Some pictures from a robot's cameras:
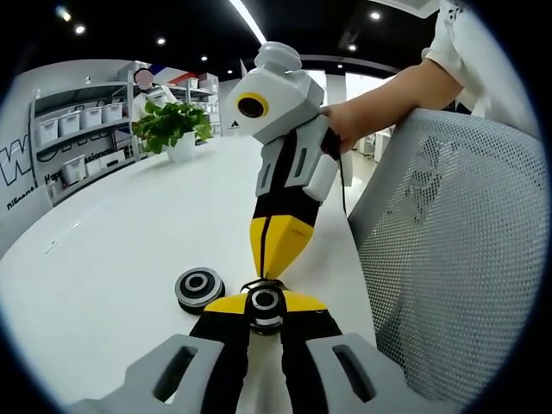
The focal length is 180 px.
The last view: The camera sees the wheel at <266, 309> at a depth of 116 mm.
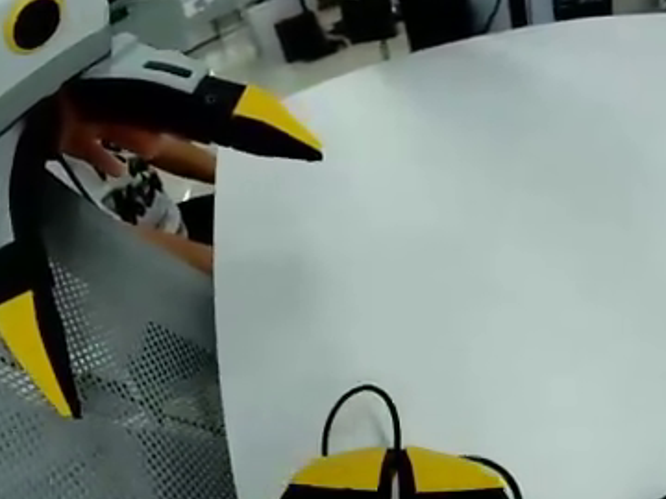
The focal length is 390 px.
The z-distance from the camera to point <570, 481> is 104 mm.
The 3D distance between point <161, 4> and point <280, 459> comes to 5788 mm.
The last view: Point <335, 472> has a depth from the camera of 85 mm.
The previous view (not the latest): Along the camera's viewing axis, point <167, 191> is 392 mm out.
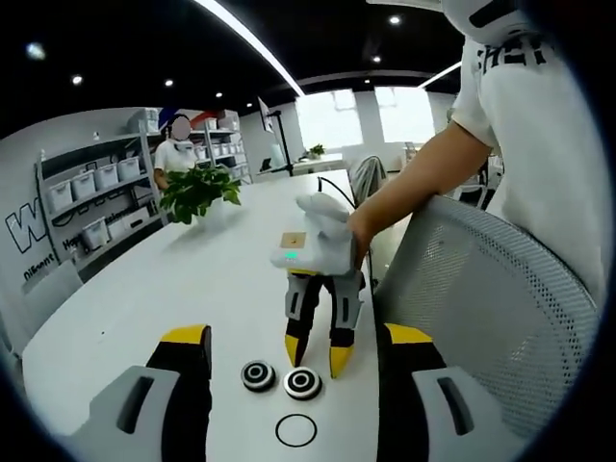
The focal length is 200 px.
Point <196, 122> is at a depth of 3396 mm.
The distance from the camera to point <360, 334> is 256 mm.
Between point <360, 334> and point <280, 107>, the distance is 6165 mm.
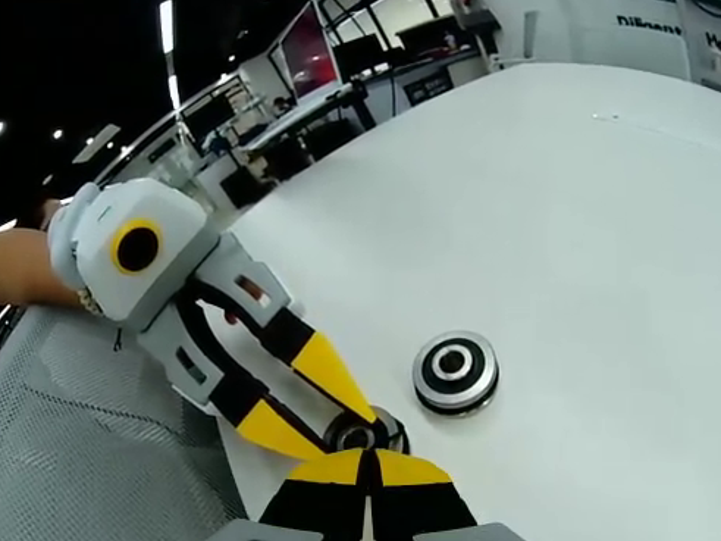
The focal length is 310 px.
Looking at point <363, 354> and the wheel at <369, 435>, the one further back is point <363, 354>.
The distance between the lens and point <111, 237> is 108 mm.
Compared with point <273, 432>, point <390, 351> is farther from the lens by 65 mm.
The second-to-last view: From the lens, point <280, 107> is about 5029 mm away.
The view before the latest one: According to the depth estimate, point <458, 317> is 148 mm from the camera.
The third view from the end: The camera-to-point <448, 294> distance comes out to 184 mm.
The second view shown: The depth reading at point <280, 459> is 151 mm.
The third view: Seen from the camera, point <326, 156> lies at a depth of 4627 mm.
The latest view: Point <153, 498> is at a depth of 128 mm.
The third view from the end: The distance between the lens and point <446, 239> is 210 mm.
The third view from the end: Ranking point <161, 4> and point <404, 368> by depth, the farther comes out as point <161, 4>.
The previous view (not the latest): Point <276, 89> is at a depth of 4247 mm.
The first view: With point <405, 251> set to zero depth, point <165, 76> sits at 2480 mm.
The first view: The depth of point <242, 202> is 315 mm.
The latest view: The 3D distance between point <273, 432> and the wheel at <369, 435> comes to 44 mm.
